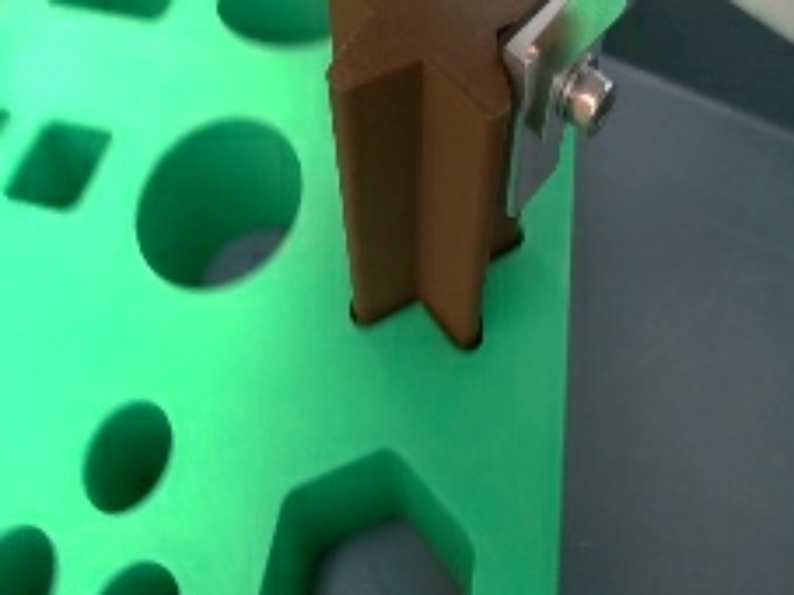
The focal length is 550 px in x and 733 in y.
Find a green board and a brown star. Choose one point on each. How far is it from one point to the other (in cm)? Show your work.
Green board: pixel (180, 449), depth ≈ 13.9 cm
Brown star: pixel (417, 78), depth ≈ 11.7 cm
Difference in the image plane ≈ 9.1 cm
Depth difference = 13.9 - 11.7 = 2.2 cm
Distance = √(difference in the image plane² + depth difference²) = √(9.1² + 2.2²) = 9.4 cm
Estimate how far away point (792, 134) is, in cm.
25.7
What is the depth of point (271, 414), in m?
0.143
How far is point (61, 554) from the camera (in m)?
0.126
